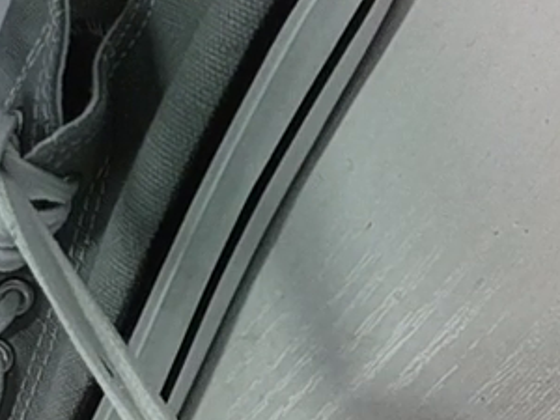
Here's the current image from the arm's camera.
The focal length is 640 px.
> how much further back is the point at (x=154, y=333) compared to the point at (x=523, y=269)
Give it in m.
0.021
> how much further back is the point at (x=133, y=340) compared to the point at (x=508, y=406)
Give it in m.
0.023
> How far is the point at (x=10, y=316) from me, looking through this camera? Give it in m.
0.132
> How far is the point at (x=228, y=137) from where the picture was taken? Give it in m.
0.114
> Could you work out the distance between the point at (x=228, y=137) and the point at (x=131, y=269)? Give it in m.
0.031
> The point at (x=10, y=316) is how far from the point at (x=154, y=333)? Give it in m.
0.035
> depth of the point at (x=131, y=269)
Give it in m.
0.120
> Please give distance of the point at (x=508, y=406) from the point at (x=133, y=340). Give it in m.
0.072
